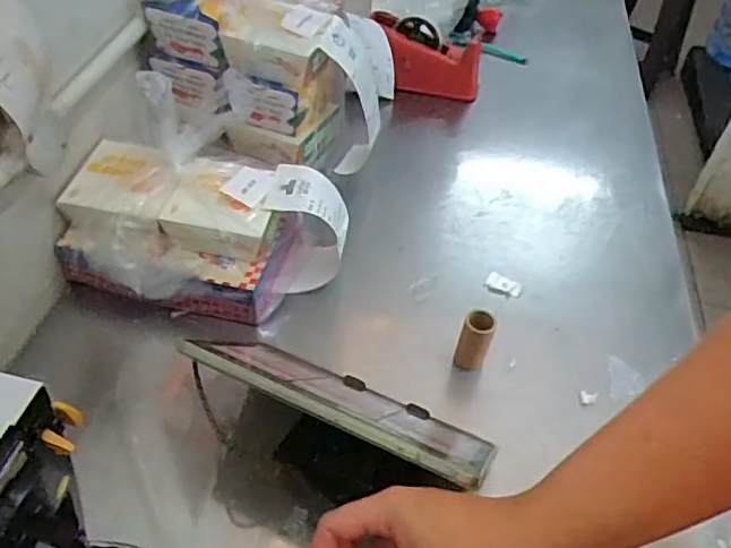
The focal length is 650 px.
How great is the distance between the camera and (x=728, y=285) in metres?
1.860

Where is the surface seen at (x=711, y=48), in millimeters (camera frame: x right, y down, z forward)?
(1328, -867, 2491)

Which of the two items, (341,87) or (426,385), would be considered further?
(341,87)

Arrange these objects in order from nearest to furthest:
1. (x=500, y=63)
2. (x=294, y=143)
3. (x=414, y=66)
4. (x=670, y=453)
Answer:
(x=670, y=453), (x=294, y=143), (x=414, y=66), (x=500, y=63)

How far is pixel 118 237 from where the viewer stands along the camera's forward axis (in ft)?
2.162

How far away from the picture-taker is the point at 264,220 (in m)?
0.670

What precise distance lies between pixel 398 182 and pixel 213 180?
284 millimetres

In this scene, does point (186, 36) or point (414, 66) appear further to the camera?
point (414, 66)

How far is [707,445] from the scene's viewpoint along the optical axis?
0.377 metres

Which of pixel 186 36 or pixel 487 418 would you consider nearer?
pixel 487 418

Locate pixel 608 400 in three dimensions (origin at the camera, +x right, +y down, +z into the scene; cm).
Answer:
(24.5, 12.7, 65.3)

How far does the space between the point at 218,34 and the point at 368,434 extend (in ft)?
1.615

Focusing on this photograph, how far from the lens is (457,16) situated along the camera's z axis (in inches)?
44.82

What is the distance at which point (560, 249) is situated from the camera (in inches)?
32.91

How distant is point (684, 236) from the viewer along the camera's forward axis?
6.641 ft

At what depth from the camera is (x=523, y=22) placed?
1242mm

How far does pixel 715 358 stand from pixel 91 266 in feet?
1.893

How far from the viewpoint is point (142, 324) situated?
72.7 centimetres

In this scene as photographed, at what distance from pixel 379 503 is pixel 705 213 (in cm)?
192.8

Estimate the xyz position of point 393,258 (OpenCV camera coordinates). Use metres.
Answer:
(0.033, -0.018, 0.773)

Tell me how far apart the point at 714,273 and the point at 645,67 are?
1.045 meters

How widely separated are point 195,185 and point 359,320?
0.740 feet

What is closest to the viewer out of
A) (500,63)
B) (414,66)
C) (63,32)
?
(63,32)
